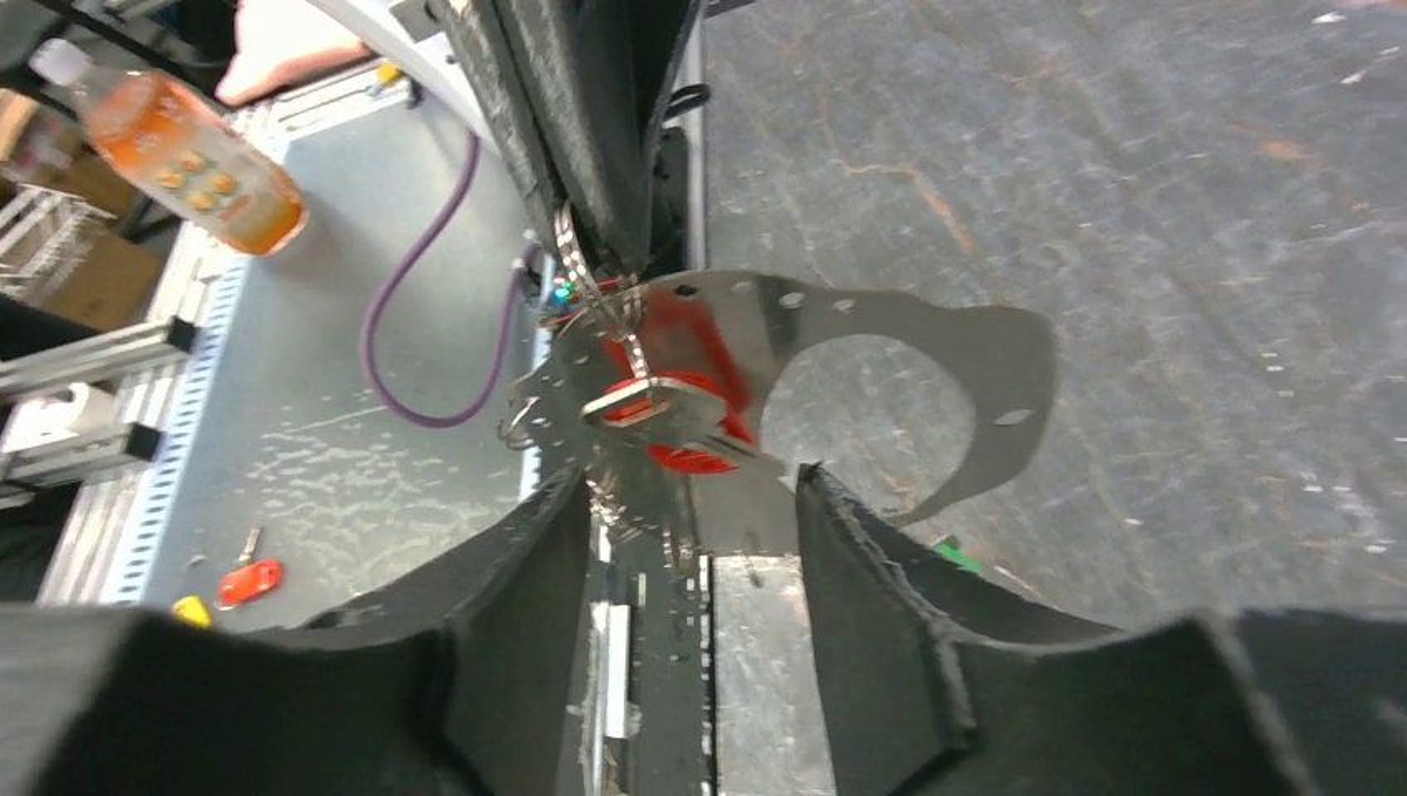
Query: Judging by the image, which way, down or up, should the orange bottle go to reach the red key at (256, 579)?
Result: Down.
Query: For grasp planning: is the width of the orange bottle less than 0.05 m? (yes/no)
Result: No.
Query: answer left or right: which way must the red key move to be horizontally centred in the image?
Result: Right.
